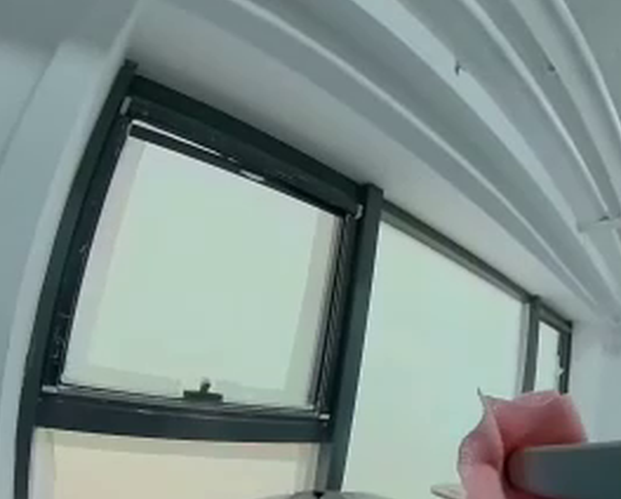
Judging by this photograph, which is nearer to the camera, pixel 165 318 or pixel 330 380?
pixel 165 318

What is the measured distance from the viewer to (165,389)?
0.900 metres

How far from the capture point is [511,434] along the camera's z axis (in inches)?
6.16

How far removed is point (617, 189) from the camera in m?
1.326

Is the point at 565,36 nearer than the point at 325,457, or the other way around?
the point at 565,36

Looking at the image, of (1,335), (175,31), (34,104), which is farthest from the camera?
(175,31)

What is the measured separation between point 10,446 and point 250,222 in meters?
0.871

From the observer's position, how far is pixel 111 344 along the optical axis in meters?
0.849

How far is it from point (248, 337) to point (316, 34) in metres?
0.911

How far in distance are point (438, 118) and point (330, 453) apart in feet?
4.003

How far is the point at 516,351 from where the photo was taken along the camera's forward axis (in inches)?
83.39

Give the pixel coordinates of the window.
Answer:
(203, 314)

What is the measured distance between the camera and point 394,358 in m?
1.374

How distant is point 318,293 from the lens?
1250 millimetres

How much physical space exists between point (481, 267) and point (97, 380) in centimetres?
186.8

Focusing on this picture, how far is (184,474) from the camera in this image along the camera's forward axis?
847 mm

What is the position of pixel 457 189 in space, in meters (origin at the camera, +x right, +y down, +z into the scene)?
(0.528, -0.229, 1.253)

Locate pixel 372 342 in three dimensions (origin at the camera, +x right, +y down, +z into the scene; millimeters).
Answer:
(241, 353, 1319)
